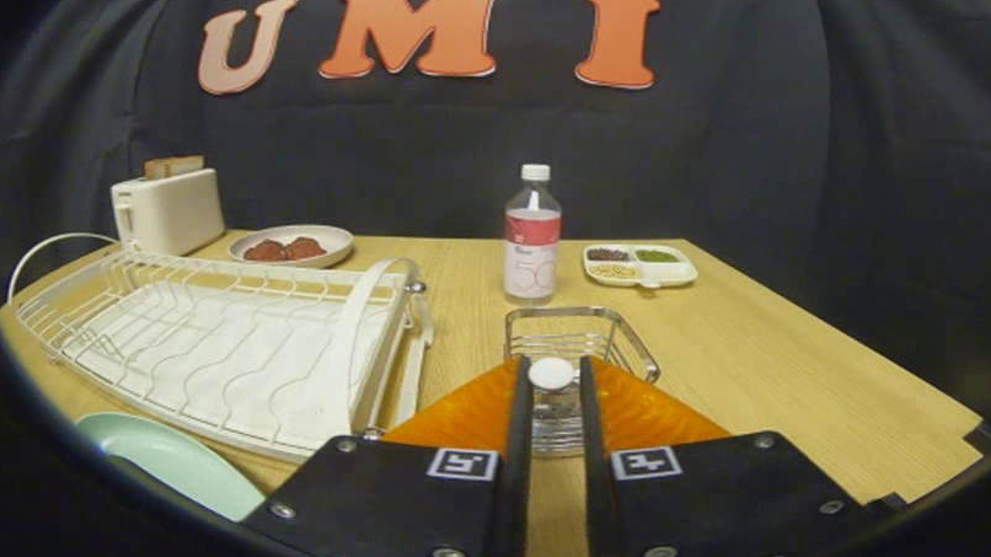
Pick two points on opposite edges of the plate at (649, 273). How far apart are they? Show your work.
Physical size ~ 15.9 cm
Edges: (582, 263), (694, 267)
Size in the image = sqrt((694 - 582)**2 + (267 - 263)**2) = 112 px
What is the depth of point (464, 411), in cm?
11.0
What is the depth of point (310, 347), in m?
0.29
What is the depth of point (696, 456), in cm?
7.1
